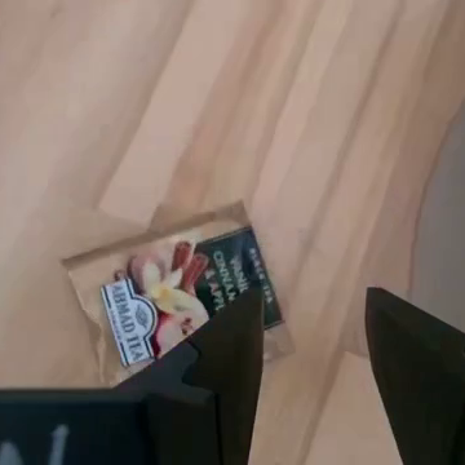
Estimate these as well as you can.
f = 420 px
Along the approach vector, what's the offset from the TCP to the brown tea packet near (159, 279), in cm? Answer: It's 5.5cm.
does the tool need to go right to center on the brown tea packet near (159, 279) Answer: no
